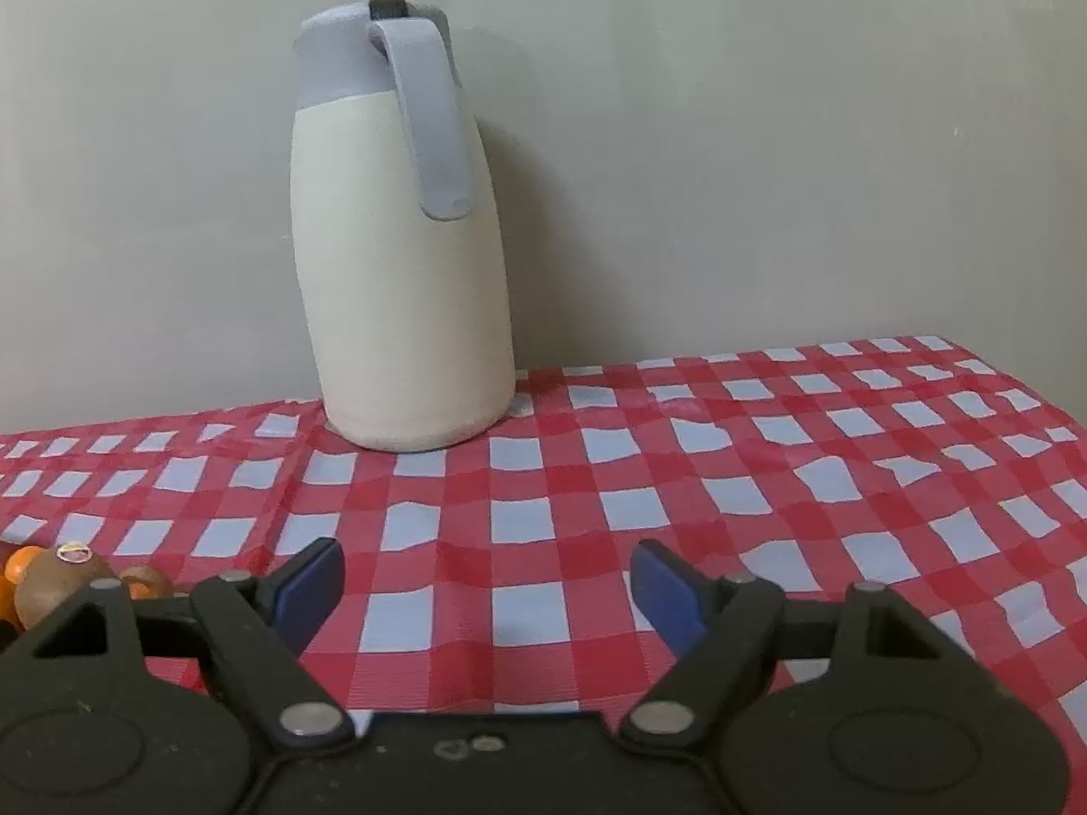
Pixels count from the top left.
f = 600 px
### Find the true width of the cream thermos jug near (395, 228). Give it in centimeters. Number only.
11.9

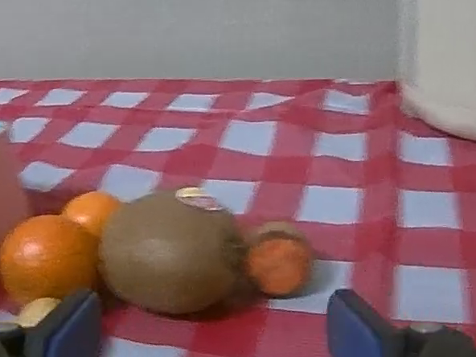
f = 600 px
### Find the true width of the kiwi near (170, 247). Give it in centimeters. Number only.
5.7

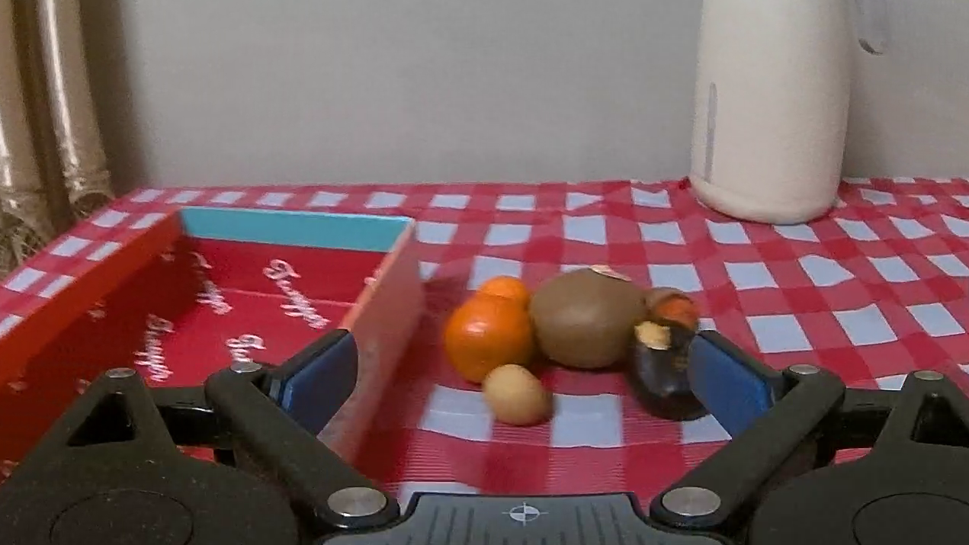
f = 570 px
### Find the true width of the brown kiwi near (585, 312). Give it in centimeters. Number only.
5.3

